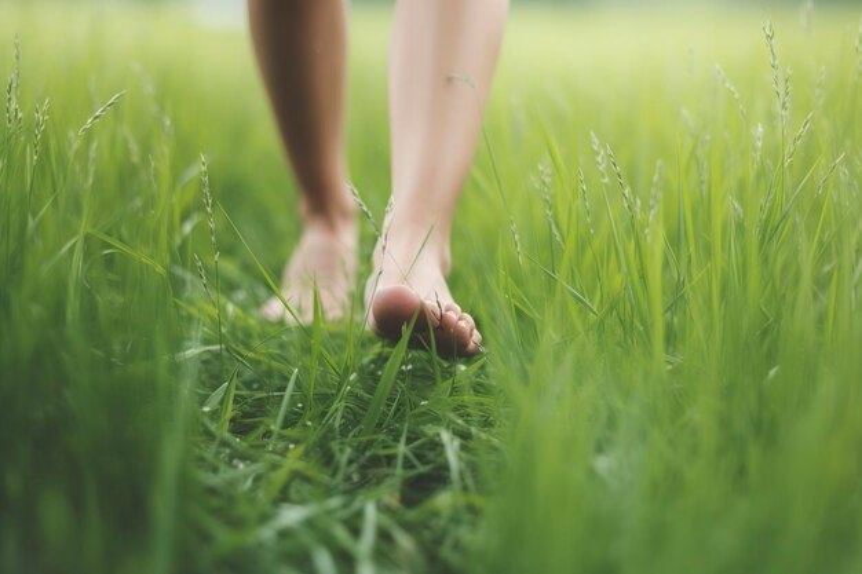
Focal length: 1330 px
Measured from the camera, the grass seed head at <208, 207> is 1046 mm away.
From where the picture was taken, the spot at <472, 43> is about 1238 mm away.
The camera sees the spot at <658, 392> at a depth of 998 mm.
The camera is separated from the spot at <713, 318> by 1065 mm.
